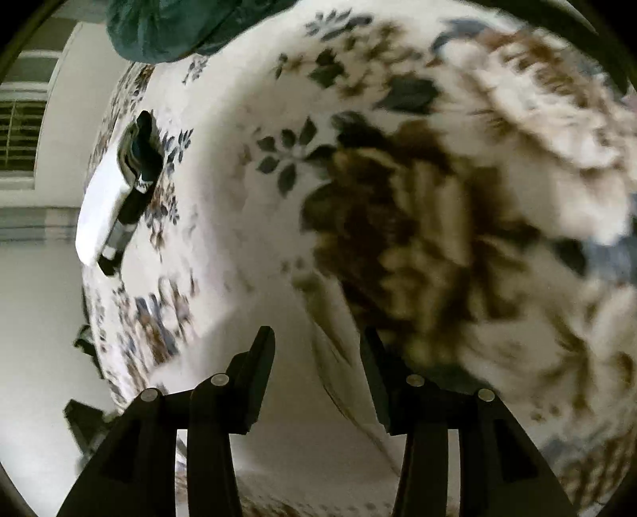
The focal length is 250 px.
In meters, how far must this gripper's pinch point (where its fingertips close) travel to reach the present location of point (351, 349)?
0.053

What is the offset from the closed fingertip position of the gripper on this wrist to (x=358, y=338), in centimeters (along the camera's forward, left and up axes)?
(3.9, -2.8, -1.2)

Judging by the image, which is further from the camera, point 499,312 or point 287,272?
point 287,272

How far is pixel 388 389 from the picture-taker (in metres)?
0.071

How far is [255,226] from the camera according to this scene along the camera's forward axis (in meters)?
0.214

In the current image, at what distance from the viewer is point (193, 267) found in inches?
10.49

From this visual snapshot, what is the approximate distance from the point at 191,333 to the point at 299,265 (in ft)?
0.623

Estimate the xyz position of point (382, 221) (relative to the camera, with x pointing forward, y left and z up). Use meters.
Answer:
(0.156, -0.043, 0.031)

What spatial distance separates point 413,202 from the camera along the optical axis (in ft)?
0.475

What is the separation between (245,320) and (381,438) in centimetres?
16.2

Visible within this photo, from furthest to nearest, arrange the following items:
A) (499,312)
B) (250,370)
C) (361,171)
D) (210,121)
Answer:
(210,121) > (361,171) > (499,312) > (250,370)

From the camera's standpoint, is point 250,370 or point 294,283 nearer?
point 250,370

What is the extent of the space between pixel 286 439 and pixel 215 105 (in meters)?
0.400

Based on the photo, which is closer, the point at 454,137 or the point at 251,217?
the point at 454,137

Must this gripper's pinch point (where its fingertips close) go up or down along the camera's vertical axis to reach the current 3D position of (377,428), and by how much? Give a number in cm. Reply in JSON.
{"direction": "down", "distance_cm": 8.9}

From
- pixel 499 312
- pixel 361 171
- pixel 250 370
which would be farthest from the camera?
pixel 361 171

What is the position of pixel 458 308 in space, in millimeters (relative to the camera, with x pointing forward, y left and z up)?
(132, -87, -24)

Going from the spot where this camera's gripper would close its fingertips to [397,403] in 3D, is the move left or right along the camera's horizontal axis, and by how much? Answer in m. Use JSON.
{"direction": "right", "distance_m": 0.024}

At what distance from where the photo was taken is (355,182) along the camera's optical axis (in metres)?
0.165

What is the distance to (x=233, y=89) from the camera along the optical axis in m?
0.234

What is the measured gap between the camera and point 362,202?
16.3 centimetres

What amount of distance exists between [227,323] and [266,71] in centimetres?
28.3

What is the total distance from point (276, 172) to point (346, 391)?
19.1 centimetres

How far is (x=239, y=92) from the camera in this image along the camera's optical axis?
0.228m

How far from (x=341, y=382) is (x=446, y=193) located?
6.08 inches

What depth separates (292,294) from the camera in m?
0.196

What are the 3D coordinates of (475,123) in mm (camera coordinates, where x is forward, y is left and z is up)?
(119, -107, 98)
